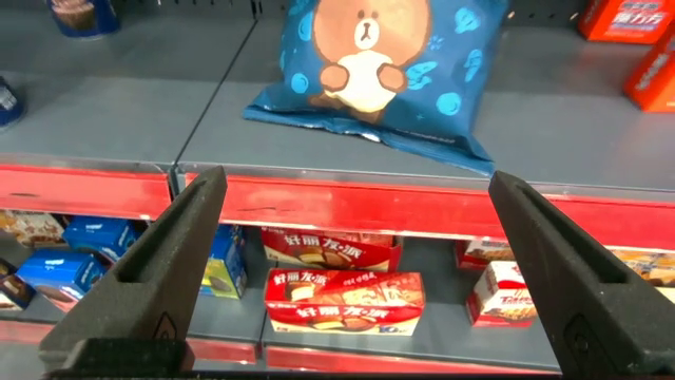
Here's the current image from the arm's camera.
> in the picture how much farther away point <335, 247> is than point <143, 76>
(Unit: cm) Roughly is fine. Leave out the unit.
23
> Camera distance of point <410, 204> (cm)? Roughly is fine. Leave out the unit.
27
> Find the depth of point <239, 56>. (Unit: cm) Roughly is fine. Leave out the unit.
39
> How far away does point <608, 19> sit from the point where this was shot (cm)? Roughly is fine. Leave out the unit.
42
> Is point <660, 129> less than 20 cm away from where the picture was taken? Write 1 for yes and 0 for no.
0
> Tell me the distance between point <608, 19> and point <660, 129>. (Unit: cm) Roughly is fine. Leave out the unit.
19
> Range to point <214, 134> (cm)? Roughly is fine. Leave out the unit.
30
